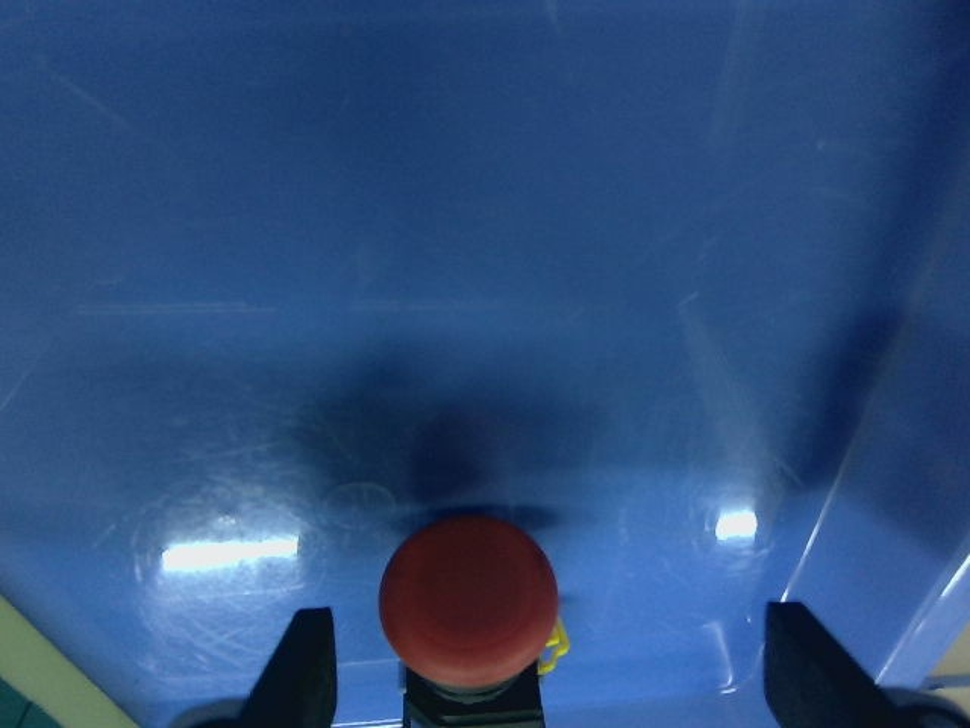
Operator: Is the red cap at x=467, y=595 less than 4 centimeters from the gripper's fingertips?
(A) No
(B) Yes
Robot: (B)
